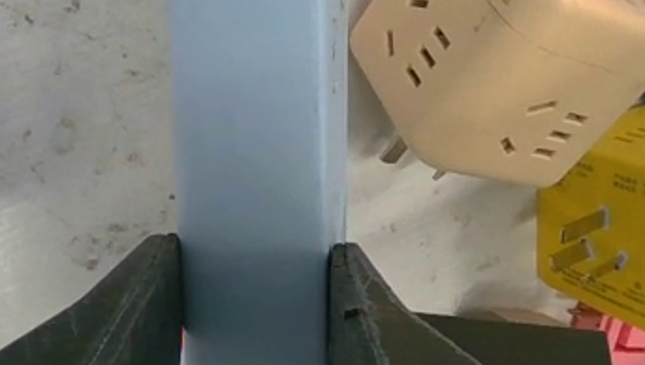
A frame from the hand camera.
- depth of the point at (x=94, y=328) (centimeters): 9.9
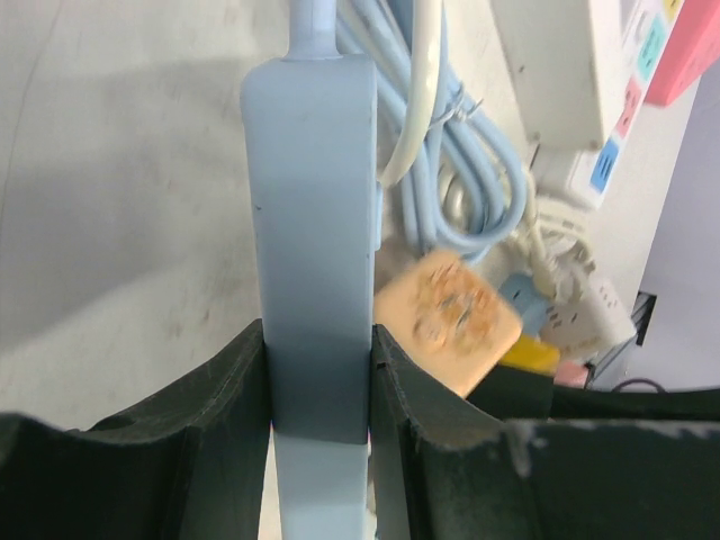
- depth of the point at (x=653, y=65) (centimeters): 36.3
